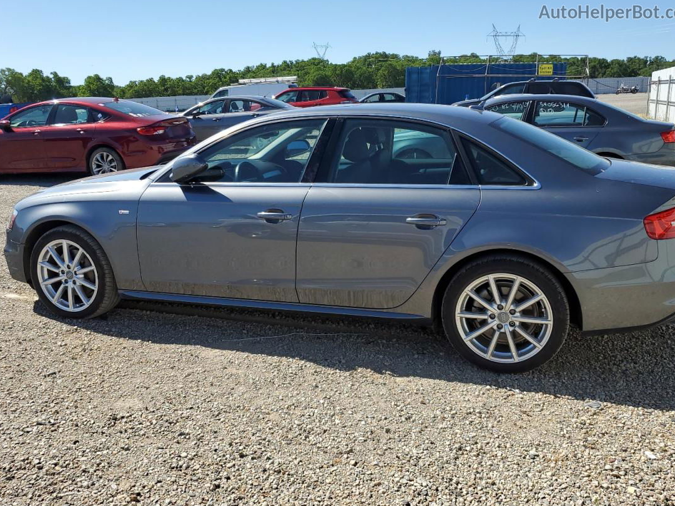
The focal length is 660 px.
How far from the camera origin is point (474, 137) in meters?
4.06

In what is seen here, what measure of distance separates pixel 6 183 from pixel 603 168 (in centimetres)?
1189

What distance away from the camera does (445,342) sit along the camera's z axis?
450 centimetres

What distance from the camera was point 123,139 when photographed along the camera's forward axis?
11.3 meters

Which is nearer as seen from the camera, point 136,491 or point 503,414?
point 136,491

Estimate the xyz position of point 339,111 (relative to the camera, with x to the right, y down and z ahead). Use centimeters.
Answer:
(2, -95, 443)

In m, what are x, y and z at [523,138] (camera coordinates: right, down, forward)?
(1.16, -0.71, 4.07)

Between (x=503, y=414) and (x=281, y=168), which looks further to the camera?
(x=281, y=168)

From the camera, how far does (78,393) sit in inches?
151

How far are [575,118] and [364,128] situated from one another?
18.8ft

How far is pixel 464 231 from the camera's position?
153 inches

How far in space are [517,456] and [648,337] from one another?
189 centimetres

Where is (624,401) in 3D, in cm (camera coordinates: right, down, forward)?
(160, 83, 363)

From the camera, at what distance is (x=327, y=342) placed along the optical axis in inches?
177

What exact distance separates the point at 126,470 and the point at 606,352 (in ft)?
9.91

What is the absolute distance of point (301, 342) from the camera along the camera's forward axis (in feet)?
14.8

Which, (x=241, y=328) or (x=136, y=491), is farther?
(x=241, y=328)

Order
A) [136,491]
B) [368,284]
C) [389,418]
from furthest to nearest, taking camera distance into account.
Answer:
[368,284] > [389,418] > [136,491]

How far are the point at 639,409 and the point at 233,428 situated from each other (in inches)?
86.0

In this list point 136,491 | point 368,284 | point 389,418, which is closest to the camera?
point 136,491

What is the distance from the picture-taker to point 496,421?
11.3 ft

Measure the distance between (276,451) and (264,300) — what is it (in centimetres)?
146

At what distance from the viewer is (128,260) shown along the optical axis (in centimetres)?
474
